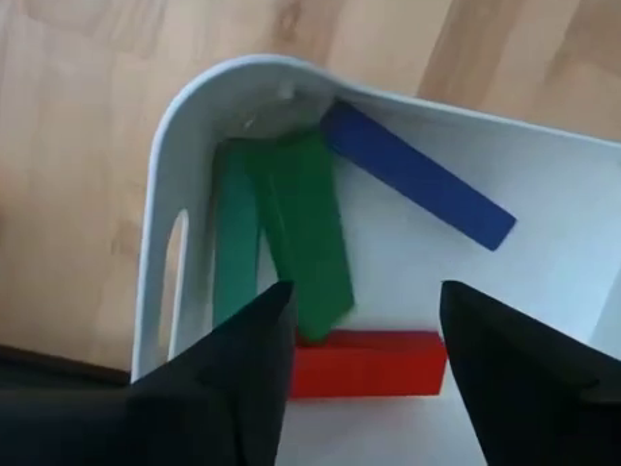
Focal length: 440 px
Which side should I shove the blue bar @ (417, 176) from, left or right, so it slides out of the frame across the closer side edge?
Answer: left
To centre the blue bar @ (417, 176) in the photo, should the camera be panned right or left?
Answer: right
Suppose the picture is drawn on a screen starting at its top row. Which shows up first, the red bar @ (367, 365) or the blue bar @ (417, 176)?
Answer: the blue bar
